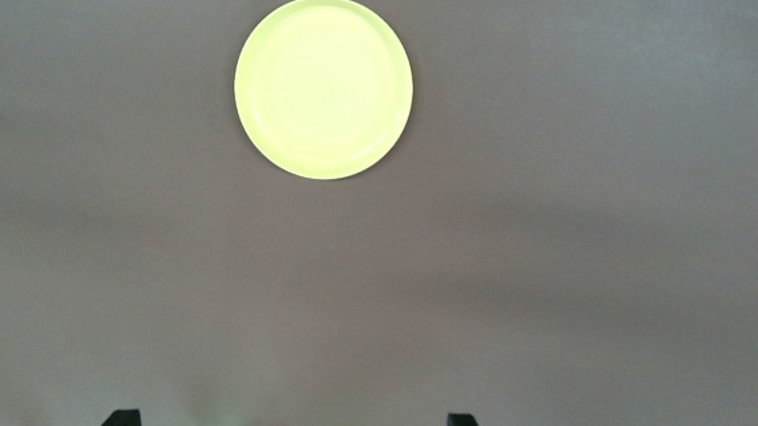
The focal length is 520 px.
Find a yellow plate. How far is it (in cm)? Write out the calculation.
Pixel: (322, 86)
Endpoints: (234, 88), (413, 88)
Size in pixels = 413 - 234 = 179 px
Physical size: about 18.7 cm
Depth = focal length * physical size / size in pixels = 520 * 18.7 / 179 = 54.3 cm
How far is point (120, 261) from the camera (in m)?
0.629
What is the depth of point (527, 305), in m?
0.628
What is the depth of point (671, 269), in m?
0.603
